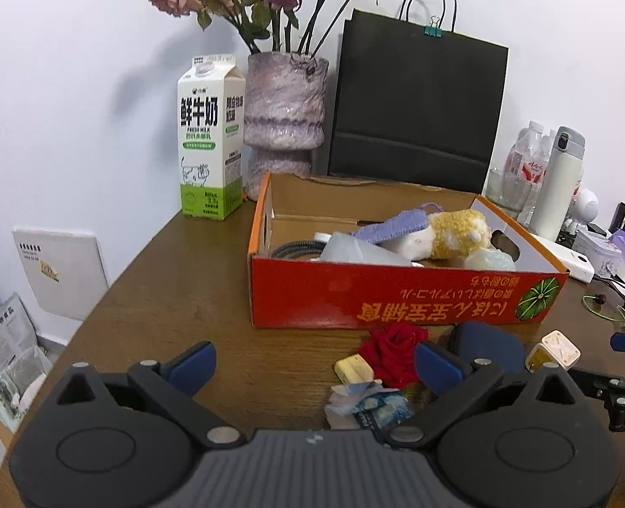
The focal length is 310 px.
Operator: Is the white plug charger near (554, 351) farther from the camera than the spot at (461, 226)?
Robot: No
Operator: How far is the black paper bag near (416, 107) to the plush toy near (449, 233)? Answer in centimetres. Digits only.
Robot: 21.5
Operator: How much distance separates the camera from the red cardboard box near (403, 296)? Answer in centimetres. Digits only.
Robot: 24.4
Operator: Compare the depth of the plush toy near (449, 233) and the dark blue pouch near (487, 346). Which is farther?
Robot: plush toy
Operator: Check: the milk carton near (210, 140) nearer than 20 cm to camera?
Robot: No
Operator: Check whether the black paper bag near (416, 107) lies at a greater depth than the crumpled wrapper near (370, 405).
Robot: Yes
